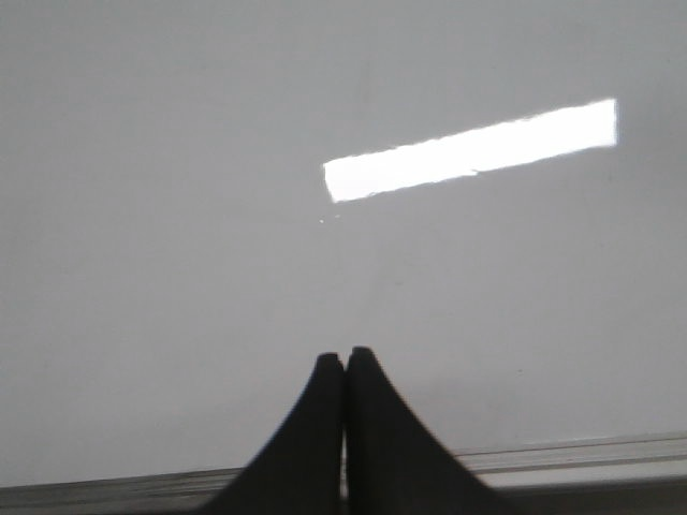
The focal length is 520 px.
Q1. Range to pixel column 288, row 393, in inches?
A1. I'd estimate 11.0in.

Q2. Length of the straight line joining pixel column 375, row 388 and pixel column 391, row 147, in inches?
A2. Straight line: 9.1in.

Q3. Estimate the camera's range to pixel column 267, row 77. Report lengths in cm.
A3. Roughly 34.5cm from the viewpoint.

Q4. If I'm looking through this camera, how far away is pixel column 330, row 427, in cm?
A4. It's 8.3cm away.

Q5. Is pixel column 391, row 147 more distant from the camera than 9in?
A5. yes

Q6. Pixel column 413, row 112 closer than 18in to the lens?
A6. yes

